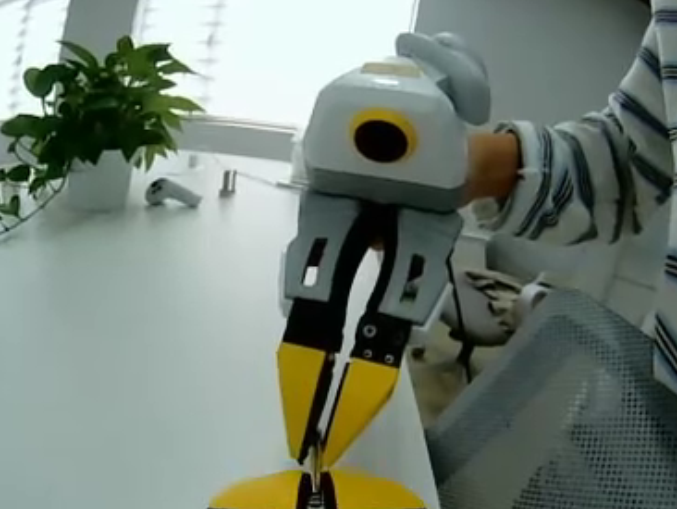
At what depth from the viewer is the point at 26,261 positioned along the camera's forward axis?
425 mm

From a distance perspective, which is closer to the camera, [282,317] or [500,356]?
[500,356]

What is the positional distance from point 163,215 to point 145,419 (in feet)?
1.836

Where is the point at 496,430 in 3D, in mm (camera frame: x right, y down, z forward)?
(119, 124, 249)

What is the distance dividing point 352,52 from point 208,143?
1033mm

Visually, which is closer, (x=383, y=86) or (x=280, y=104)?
(x=383, y=86)

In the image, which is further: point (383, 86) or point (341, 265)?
point (341, 265)

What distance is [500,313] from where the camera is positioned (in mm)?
1272

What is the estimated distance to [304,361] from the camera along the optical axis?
0.156m

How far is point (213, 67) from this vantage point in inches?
83.63

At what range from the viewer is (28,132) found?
0.494m

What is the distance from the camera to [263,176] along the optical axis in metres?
1.293

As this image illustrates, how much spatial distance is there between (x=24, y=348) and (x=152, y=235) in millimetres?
355

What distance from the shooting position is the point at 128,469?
0.195 m

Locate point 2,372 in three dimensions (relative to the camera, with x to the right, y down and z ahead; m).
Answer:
(-0.285, 0.092, 0.230)

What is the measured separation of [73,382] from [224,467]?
151mm

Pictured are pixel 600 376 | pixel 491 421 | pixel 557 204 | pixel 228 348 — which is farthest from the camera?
pixel 228 348

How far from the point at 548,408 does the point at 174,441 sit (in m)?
0.261

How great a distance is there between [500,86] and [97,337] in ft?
7.876

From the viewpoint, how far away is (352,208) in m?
0.196

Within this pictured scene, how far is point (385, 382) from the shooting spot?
0.490ft

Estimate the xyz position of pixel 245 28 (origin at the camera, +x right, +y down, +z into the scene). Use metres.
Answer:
(-0.534, -1.399, 2.064)

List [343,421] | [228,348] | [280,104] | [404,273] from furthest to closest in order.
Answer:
[280,104], [228,348], [404,273], [343,421]
